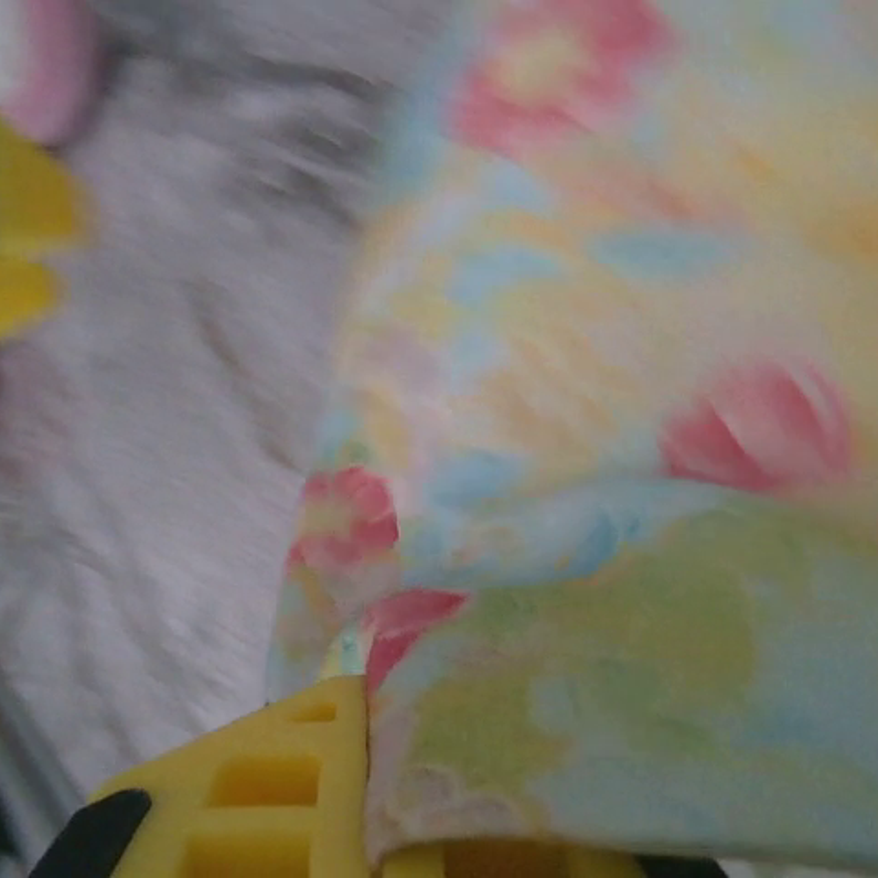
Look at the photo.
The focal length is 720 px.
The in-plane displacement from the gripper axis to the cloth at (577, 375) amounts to 41 mm right and 23 mm up.
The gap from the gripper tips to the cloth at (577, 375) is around 79 mm.
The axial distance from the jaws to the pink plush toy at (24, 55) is 377 mm.
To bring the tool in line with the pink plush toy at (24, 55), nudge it left.
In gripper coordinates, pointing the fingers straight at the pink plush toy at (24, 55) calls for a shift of 189 mm left and 98 mm up.
